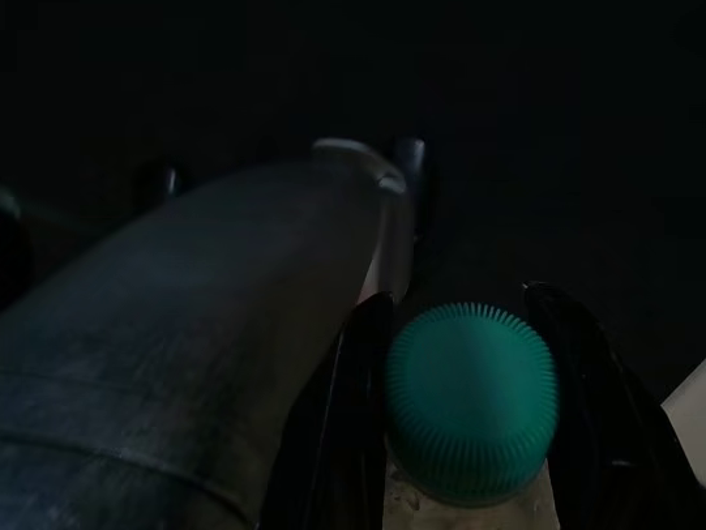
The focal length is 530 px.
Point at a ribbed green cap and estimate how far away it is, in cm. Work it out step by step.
Pixel: (473, 388)
Edges: (472, 304), (472, 505)
Span in the image = 505 - 304 = 201 px
Physical span: about 3.0 cm
Distance = focal length * physical span / span in the image = 530 * 3.0 / 201 = 7.9 cm
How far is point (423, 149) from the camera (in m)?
0.586
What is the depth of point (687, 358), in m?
0.616
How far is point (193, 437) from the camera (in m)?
0.088
